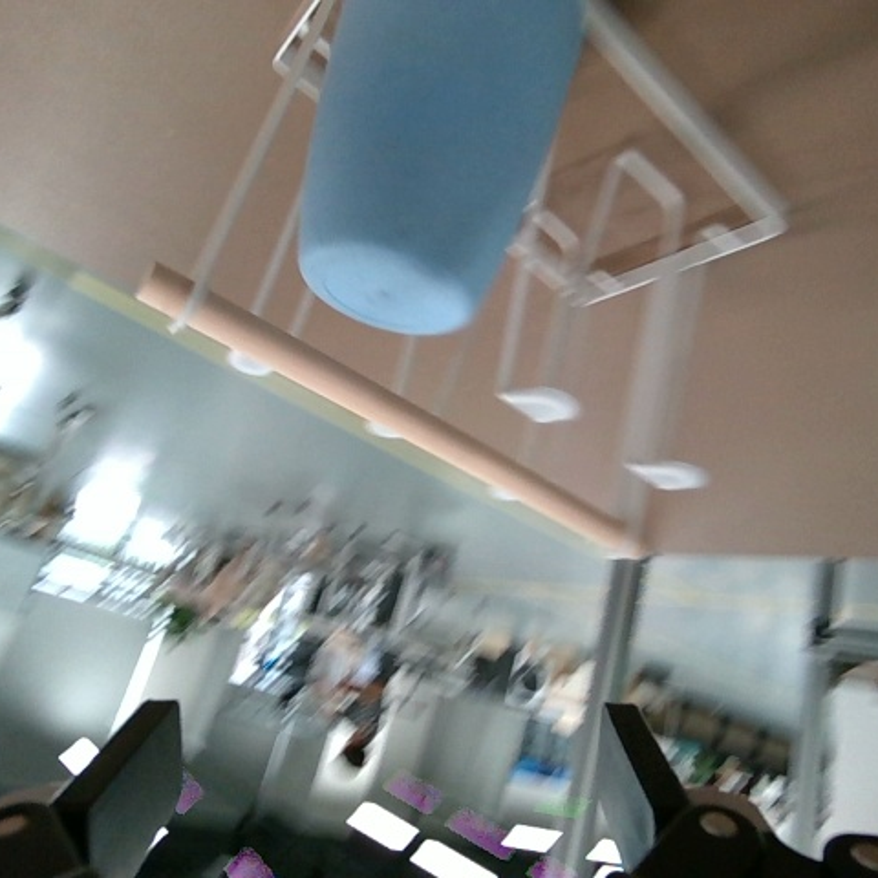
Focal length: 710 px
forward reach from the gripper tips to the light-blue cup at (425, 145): 58 millimetres
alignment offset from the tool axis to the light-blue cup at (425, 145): 6 millimetres right, then 147 millimetres up
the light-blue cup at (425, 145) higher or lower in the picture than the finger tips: higher
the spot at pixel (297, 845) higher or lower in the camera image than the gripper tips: lower
